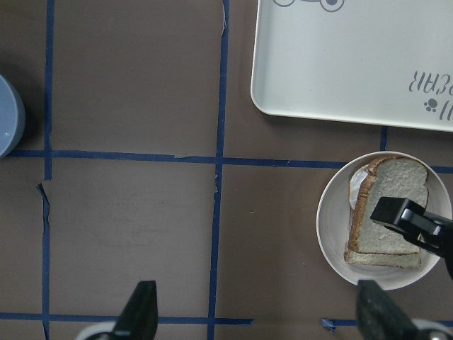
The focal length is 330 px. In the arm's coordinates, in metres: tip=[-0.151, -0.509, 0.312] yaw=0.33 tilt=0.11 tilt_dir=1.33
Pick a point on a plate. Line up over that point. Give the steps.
Plate: pixel (333, 217)
Going straight down, the gripper lands at: (225, 207)
Gap right in the image: about 0.156 m
Gap up in the image: about -0.020 m
Image right, in the arm's axes = (cos(yaw), sin(yaw)) = (cos(0.33), sin(0.33)) = (0.946, 0.324)
Image up, in the arm's axes = (-sin(yaw), cos(yaw)) = (-0.324, 0.946)
Move = gap right * image right + gap up * image up = 0.156 * (0.946, 0.324) + (-0.020) * (-0.324, 0.946) = (0.154, 0.032) m
New position = tip + move = (-0.151, -0.509) + (0.154, 0.032) = (0.003, -0.477) m
Length of the move = sqrt(0.154^2 + 0.032^2) = 0.157 m
Lined up already (within 0.02 m)? 0.157 >= 0.02, so no
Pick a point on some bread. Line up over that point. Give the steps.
Bread: pixel (395, 176)
Going straight down, the gripper lands at: (225, 207)
Gap right in the image: about 0.224 m
Gap up in the image: about 0.041 m
Image right, in the arm's axes = (cos(yaw), sin(yaw)) = (cos(0.33), sin(0.33)) = (0.946, 0.324)
Image up, in the arm's axes = (-sin(yaw), cos(yaw)) = (-0.324, 0.946)
Move = gap right * image right + gap up * image up = 0.224 * (0.946, 0.324) + 0.041 * (-0.324, 0.946) = (0.199, 0.111) m
New position = tip + move = (-0.151, -0.509) + (0.199, 0.111) = (0.048, -0.398) m
Length of the move = sqrt(0.199^2 + 0.111^2) = 0.228 m
Lined up already (within 0.02 m)? 0.228 >= 0.02, so no
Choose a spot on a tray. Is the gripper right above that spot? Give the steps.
Tray: pixel (367, 61)
Going straight down, the gripper lands at: (225, 207)
Gap right in the image: about 0.208 m
Gap up in the image: about 0.205 m
Image right, in the arm's axes = (cos(yaw), sin(yaw)) = (cos(0.33), sin(0.33)) = (0.946, 0.324)
Image up, in the arm's axes = (-sin(yaw), cos(yaw)) = (-0.324, 0.946)
Move = gap right * image right + gap up * image up = 0.208 * (0.946, 0.324) + 0.205 * (-0.324, 0.946) = (0.130, 0.261) m
New position = tip + move = (-0.151, -0.509) + (0.130, 0.261) = (-0.021, -0.248) m
Length of the move = sqrt(0.130^2 + 0.261^2) = 0.292 m
Lined up (within 0.02 m)? 0.292 >= 0.02, so no
